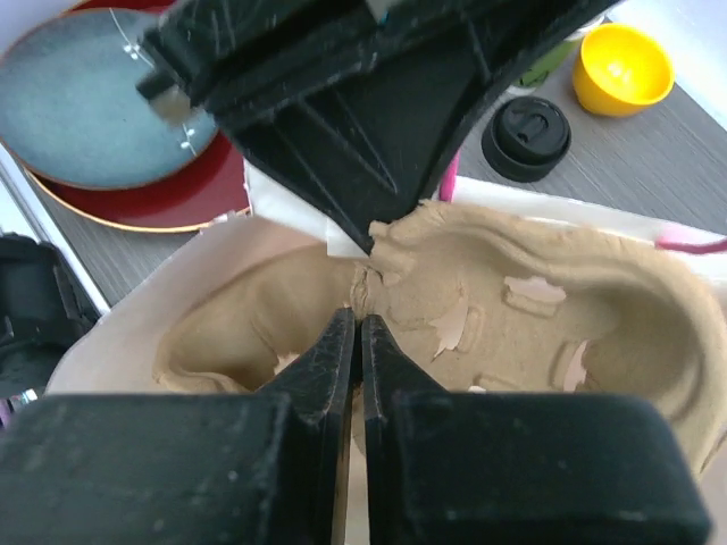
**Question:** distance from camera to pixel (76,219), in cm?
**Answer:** The depth is 41.6 centimeters.

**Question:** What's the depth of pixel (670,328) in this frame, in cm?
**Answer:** The depth is 13.3 centimeters.

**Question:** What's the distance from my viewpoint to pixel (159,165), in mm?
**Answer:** About 417 millimeters from the camera.

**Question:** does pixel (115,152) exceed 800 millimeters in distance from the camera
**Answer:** Nope.

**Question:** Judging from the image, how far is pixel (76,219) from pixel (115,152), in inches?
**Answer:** Just about 2.9 inches.

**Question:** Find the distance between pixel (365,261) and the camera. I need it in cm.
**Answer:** Depth: 15.3 centimeters.

